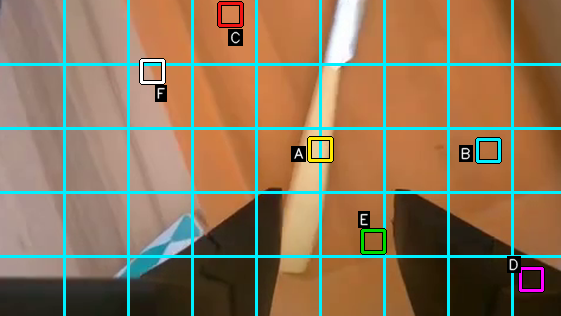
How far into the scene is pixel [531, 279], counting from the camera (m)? 0.058 m
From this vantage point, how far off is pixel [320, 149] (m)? 0.202 m
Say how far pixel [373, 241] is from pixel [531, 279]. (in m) 0.153 m
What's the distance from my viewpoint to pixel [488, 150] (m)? 0.207 m
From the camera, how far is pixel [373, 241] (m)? 0.209 m
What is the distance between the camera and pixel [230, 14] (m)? 0.214 m
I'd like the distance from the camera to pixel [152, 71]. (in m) 0.215 m
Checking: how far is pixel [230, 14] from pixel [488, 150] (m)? 0.163 m
